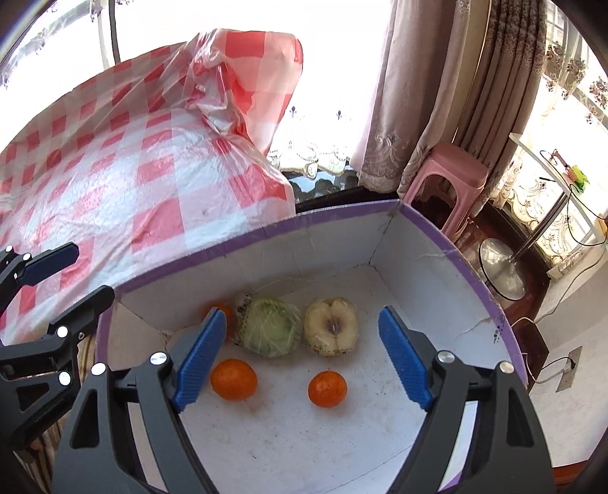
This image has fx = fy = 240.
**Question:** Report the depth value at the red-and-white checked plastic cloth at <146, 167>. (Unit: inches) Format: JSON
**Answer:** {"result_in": 9.9}

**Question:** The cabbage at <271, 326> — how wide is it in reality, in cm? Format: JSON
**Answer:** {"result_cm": 6.0}

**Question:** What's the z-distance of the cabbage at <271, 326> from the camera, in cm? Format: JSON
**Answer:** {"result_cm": 21.7}

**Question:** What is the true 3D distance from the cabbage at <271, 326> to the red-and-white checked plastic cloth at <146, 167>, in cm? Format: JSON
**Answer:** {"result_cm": 26.0}

